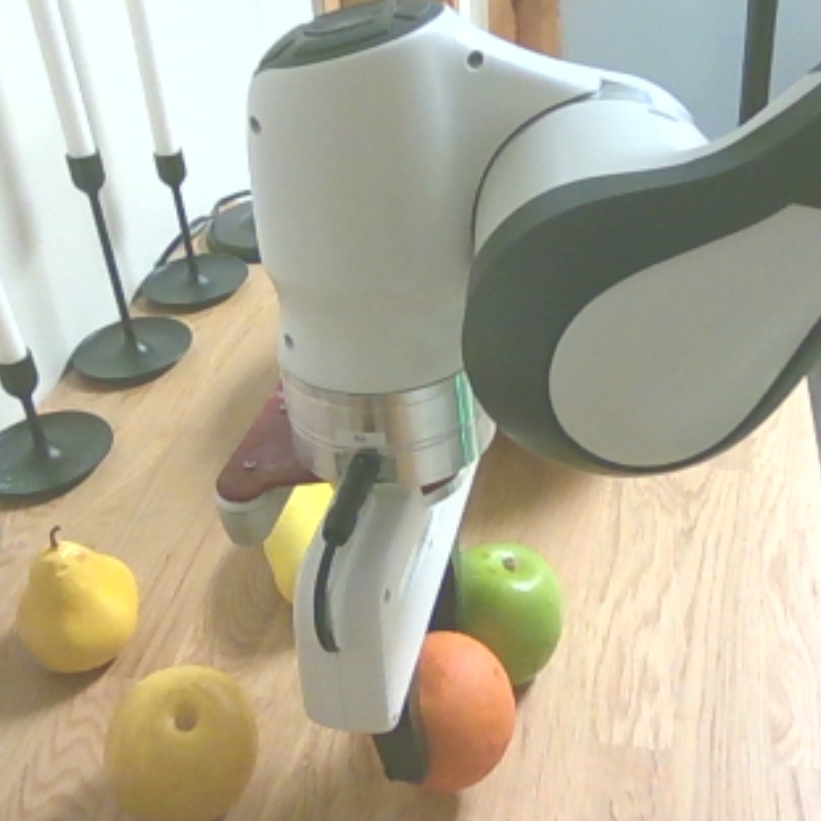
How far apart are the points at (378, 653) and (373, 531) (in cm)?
4.4
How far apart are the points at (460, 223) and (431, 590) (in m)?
0.170
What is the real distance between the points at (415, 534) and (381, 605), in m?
0.056
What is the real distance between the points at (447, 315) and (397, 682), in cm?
14.3
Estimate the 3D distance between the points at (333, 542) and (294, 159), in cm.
13.5
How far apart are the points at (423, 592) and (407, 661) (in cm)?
3.1
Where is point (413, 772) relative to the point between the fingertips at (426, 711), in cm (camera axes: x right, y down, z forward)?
-0.6, 1.5, -3.6
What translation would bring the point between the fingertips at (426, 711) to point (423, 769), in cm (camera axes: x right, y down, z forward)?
-0.1, 1.2, -4.0
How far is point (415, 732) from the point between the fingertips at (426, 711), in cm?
6.1
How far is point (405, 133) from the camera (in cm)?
35.3
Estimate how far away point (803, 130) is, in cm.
27.8
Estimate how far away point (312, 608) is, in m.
0.382
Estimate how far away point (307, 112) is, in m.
0.350
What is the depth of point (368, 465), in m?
0.406
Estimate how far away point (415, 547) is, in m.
0.434
